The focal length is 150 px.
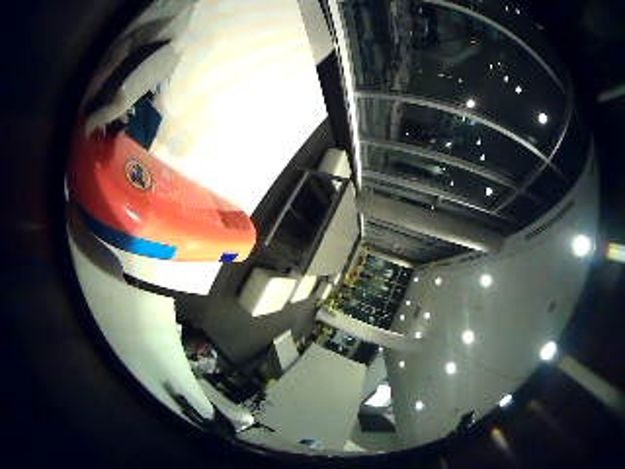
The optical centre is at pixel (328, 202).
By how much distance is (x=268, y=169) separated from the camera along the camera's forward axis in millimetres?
498

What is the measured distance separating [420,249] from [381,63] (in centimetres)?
641.4

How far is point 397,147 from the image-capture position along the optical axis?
2383mm

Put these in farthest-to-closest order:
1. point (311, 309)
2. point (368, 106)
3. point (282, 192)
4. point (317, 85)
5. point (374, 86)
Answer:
1. point (311, 309)
2. point (368, 106)
3. point (374, 86)
4. point (282, 192)
5. point (317, 85)

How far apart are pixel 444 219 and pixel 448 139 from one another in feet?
6.07

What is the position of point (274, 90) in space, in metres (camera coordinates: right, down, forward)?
(-0.187, -0.341, 0.408)

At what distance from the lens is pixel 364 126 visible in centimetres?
254.7

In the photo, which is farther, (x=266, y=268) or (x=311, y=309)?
(x=311, y=309)

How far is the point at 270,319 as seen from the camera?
194.6cm

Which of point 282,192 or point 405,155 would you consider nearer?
point 282,192

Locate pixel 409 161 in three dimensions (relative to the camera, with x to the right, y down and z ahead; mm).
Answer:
(1964, -830, 3418)

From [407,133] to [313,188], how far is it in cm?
263.7

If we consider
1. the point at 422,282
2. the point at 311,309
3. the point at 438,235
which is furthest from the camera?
the point at 422,282

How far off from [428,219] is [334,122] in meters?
2.98

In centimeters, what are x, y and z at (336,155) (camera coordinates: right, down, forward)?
(8.0, -52.1, 194.8)

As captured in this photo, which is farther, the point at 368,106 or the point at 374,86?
the point at 368,106

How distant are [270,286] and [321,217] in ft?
4.85

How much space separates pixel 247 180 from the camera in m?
0.43

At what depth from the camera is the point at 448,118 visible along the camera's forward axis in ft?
7.42

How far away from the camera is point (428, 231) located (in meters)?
3.03

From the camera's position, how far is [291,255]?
209.0 centimetres

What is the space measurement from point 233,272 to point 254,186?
127.0 centimetres

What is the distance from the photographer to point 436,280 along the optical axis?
4.38 meters
